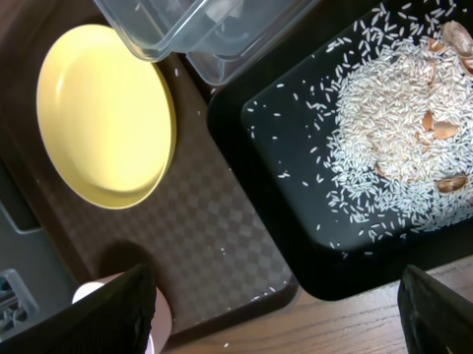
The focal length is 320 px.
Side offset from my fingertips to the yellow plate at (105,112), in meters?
0.181 m to the left
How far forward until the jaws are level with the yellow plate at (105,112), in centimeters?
about 26.5 cm
